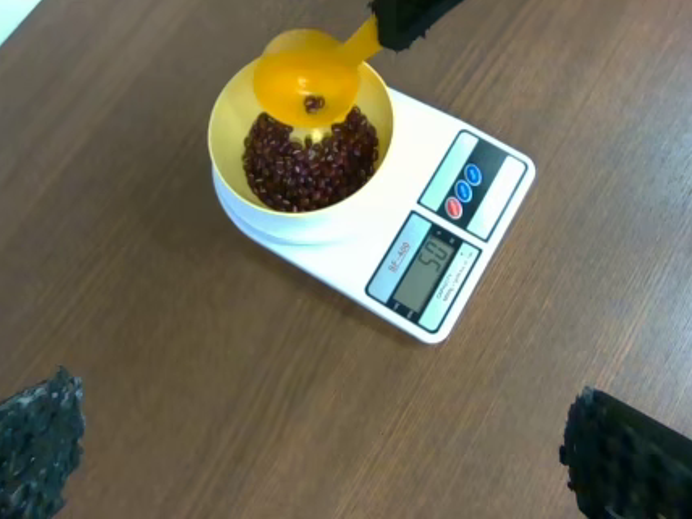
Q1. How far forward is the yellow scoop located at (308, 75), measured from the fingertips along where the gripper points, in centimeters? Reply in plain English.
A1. Along the tool axis, the yellow scoop located at (308, 75) sits beyond the tool tip by 25.5 cm.

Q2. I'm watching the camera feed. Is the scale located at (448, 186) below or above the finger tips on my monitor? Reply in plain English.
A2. In the picture, the scale located at (448, 186) is above the finger tips.

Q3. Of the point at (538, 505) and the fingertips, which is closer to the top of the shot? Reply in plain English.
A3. The fingertips are closer to the top edge than the point at (538, 505).

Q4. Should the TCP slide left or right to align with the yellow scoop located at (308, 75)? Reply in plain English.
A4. In the photo, the yellow scoop located at (308, 75) is found to the left of the gripper.

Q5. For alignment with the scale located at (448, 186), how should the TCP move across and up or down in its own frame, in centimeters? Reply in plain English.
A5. Aligning the claw with the scale located at (448, 186) in gripper coordinates takes 8.2 cm right and 6.5 cm down.

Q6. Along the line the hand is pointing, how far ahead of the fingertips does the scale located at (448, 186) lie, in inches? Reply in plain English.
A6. Counting only the direction the gripper points, the scale located at (448, 186) is ahead of the jaw tips by 10.9 in.

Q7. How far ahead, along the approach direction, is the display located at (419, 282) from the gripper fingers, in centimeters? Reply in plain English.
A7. Along the tool axis, the display located at (419, 282) sits beyond the tool tip by 23.3 cm.

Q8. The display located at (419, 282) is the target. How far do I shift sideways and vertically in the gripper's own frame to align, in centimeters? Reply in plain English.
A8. The alignment correction needed for the display located at (419, 282) in the gripper frame is 5.9 cm right and 11.6 cm down.

